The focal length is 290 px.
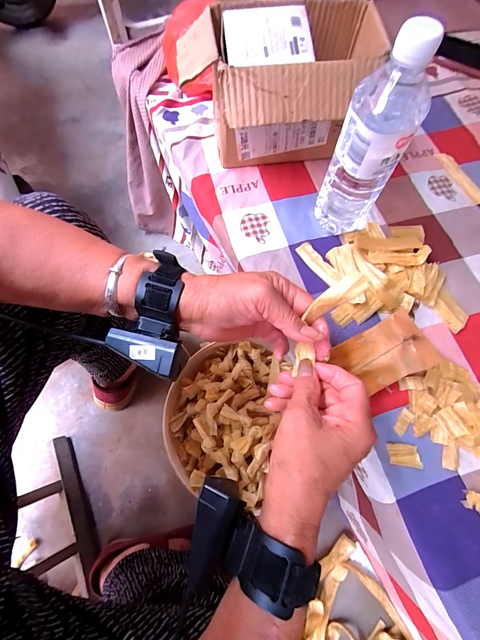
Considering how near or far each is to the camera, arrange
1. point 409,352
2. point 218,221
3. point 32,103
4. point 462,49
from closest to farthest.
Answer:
point 409,352
point 218,221
point 462,49
point 32,103

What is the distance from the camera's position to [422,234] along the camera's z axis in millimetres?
400

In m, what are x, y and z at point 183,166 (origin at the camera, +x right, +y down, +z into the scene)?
(-0.087, -0.234, 0.450)

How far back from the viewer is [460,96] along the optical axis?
0.529m

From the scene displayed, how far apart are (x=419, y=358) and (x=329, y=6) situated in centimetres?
46.3

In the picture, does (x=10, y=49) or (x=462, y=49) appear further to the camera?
(x=10, y=49)

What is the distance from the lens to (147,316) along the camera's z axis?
25.8 centimetres

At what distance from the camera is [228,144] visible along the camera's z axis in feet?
1.310

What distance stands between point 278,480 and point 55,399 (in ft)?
2.123

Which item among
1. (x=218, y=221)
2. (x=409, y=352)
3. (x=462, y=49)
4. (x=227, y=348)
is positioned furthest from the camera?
(x=462, y=49)

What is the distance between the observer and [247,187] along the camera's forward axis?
436 mm

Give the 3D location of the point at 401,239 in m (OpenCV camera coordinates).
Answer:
(0.215, -0.107, 0.392)

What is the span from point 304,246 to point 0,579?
455 millimetres

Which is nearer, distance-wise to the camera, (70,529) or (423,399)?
(423,399)

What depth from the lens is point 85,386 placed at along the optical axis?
0.681 metres

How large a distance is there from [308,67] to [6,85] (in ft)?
3.908

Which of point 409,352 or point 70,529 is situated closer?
point 409,352

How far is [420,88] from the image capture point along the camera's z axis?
269 millimetres

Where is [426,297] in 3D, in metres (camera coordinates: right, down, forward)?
(0.228, -0.028, 0.359)

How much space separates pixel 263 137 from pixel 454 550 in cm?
51.4

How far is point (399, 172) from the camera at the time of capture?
0.452 m

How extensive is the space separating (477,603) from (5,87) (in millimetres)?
1603

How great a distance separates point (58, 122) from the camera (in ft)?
3.091
